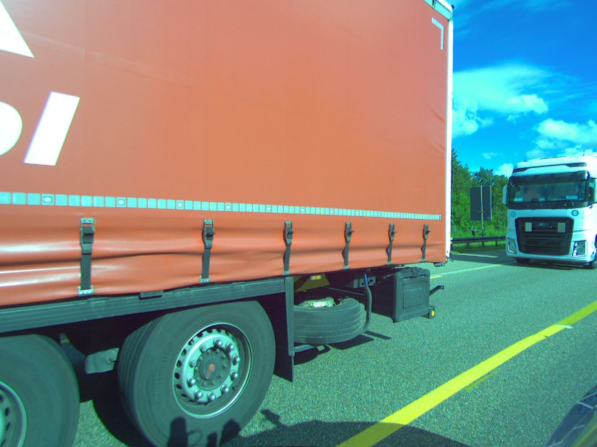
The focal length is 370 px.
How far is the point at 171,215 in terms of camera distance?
2.51 metres

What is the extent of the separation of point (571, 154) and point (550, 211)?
288cm

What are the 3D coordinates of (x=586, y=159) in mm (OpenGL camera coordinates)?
(9381, 2017, -12261)

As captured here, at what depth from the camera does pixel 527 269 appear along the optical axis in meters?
11.8

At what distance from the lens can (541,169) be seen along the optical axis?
42.9 ft

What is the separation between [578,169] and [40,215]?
14786 mm

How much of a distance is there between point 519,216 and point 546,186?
7.74ft

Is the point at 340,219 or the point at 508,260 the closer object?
the point at 340,219

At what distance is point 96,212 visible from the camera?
84.1 inches

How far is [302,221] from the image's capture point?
3.34 meters

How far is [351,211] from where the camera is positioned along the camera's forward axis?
10.1ft

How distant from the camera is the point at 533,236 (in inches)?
513

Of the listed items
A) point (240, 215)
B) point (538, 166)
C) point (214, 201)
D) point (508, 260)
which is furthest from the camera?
point (508, 260)

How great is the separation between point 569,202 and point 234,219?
13223 millimetres

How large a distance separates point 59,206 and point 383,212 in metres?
2.49

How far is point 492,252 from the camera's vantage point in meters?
18.6

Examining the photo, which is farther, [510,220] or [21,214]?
[510,220]

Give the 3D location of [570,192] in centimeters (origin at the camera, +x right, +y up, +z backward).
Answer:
(946, 105, -1310)

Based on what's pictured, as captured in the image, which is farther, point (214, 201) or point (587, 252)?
point (587, 252)

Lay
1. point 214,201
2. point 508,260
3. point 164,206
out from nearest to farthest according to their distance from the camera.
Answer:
point 164,206
point 214,201
point 508,260

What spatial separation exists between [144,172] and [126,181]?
0.45 ft

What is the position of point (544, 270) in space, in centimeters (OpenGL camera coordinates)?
(770, -140, -1178)

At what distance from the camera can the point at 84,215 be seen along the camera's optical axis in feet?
7.17
